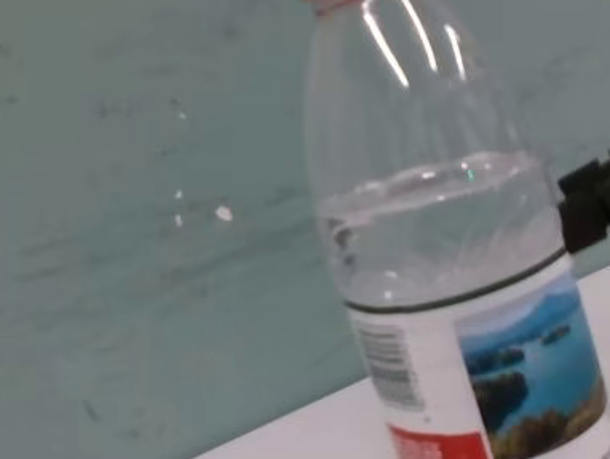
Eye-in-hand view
Point column 59, row 379 is less than 900 millimetres from camera, true? Return a boolean. -> true
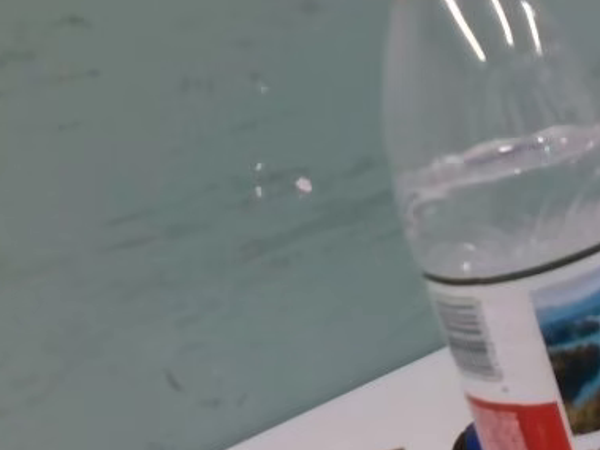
Point column 64, row 192 is less than 700 millimetres from camera, true? Return a boolean. -> true
